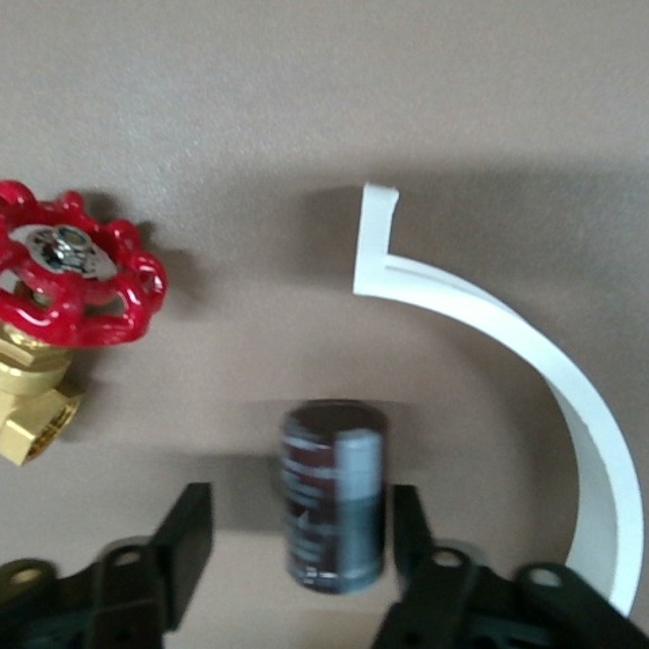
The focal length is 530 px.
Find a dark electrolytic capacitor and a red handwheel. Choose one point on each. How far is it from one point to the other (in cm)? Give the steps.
Dark electrolytic capacitor: at (331, 494), depth ≈ 13.7 cm
Red handwheel: at (33, 311), depth ≈ 11.0 cm
Offset across the image ≈ 7.8 cm
Depth offset = 13.7 - 11.0 = 2.7 cm
Total distance = sqrt(offset across the image^2 + depth offset^2) = sqrt(7.8^2 + 2.7^2) = 8.3 cm
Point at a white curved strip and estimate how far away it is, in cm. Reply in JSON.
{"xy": [545, 365], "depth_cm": 12.9}
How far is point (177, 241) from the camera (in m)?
0.151
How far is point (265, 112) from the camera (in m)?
0.142
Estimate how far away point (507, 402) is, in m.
0.157
